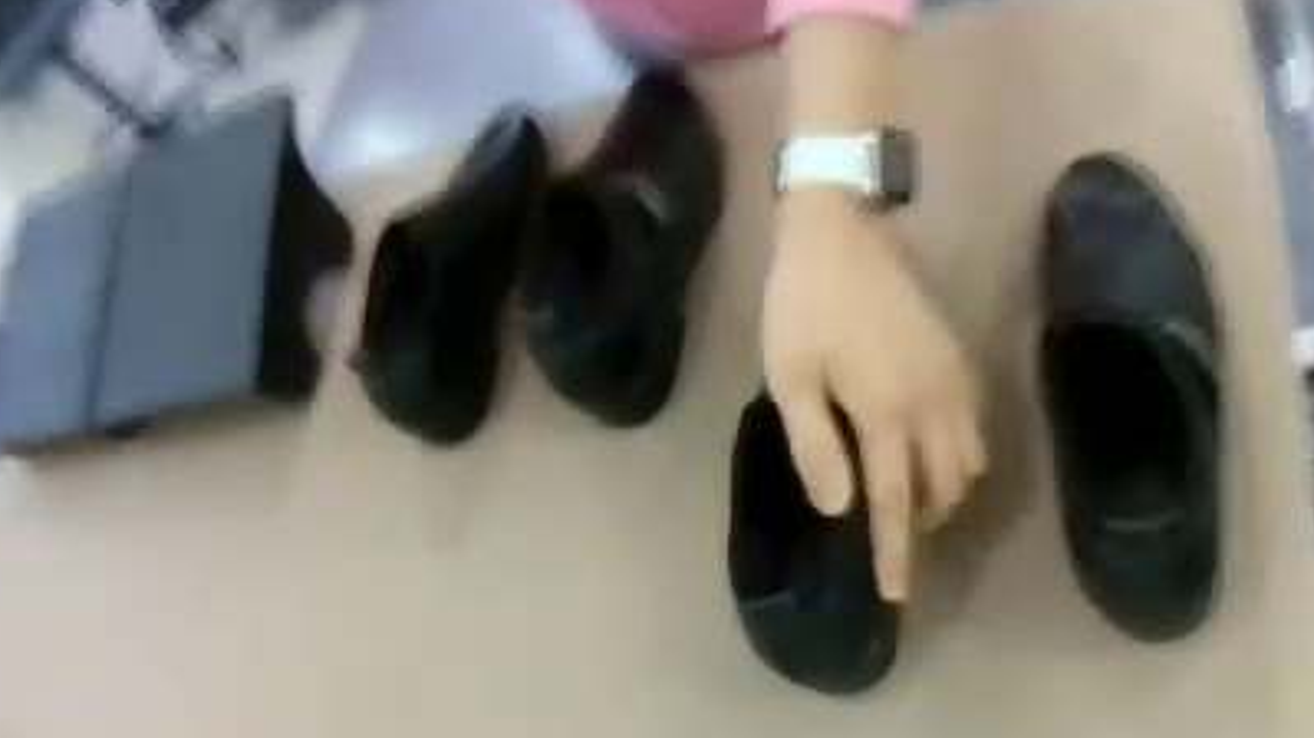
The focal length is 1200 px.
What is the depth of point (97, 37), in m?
3.526
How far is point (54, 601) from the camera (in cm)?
92.2
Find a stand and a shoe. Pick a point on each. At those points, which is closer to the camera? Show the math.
Stand: pixel (149, 288), depth: about 87.4 cm
Shoe: pixel (798, 601), depth: about 53.0 cm
Compare the depths: 53.0 < 87.4
Answer: shoe
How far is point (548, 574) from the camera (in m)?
0.704
